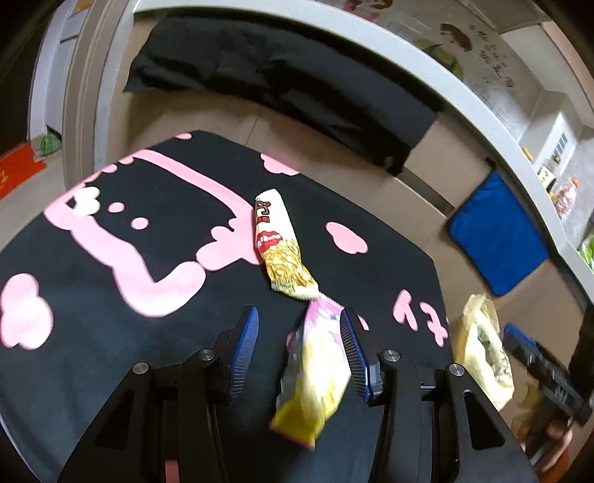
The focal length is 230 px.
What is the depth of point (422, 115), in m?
0.301
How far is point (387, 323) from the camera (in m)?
0.258
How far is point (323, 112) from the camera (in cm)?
33.1
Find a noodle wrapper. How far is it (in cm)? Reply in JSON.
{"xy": [282, 245], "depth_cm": 23.1}
